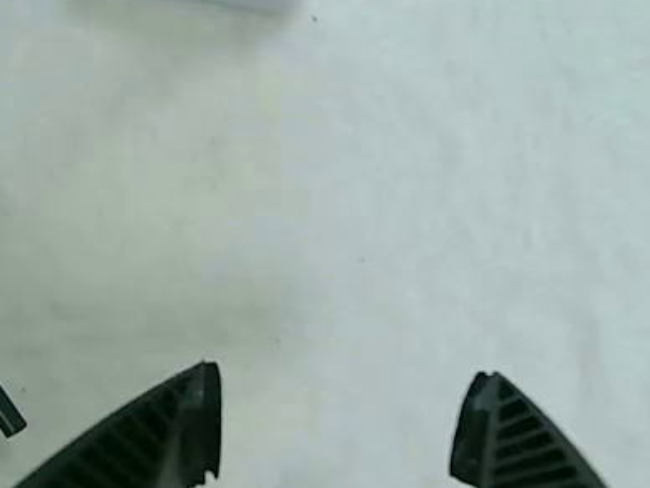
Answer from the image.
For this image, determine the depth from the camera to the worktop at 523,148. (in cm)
Roughly 18.3 cm
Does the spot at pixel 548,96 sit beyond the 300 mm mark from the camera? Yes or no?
No
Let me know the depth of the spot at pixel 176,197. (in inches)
Roughly 6.9 in
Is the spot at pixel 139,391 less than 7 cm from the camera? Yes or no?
No
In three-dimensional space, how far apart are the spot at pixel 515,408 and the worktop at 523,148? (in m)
Roughly 0.080 m
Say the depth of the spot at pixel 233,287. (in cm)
Roughly 17.3 cm
